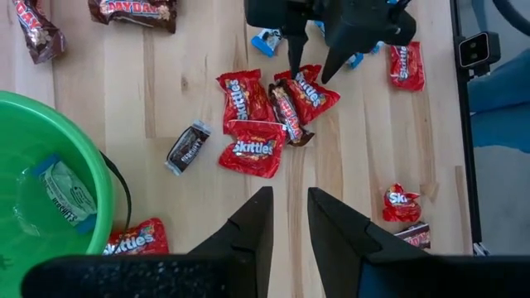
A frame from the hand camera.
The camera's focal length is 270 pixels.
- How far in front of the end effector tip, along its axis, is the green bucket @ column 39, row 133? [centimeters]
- Estimated 14.6 cm.
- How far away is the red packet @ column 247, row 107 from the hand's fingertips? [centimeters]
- Estimated at 25.0 cm.
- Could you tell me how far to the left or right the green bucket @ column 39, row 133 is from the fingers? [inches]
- Best guess: 9.0 in to the left.
